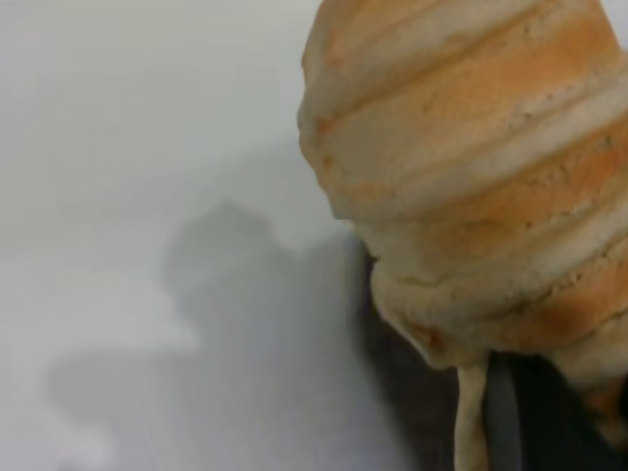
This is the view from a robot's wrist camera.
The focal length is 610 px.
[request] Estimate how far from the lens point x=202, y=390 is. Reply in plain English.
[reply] I'd estimate 31.2cm.
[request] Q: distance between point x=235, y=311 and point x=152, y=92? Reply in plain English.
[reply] My estimate is 13.3cm.
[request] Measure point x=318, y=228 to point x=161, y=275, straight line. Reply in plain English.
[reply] About 9.1cm.
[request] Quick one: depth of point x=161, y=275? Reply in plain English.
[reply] I'd say 32.3cm.
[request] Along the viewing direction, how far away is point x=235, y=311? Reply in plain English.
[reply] 32.7cm, roughly.
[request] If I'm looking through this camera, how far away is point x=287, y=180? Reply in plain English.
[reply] I'd estimate 35.5cm.
